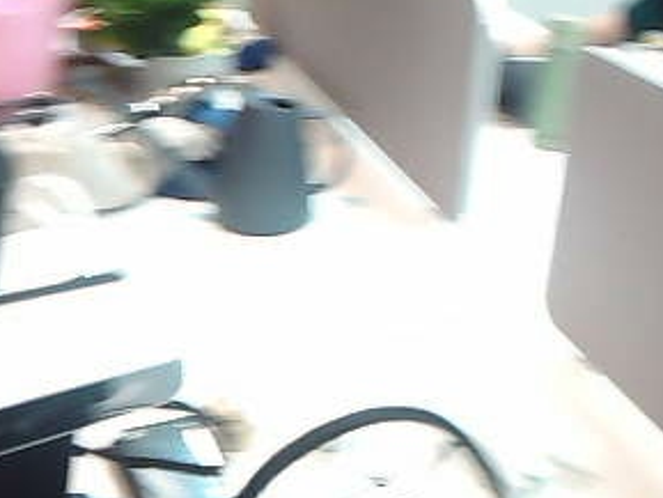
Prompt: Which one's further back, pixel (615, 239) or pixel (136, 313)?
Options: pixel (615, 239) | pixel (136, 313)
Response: pixel (615, 239)

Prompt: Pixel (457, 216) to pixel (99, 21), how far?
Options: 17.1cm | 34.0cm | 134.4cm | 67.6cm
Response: 67.6cm

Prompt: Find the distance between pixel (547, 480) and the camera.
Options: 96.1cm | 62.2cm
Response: 96.1cm

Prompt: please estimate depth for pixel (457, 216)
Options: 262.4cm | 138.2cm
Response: 138.2cm

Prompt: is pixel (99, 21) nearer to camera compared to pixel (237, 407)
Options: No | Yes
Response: No

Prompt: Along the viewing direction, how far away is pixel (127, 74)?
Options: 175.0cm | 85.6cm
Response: 175.0cm

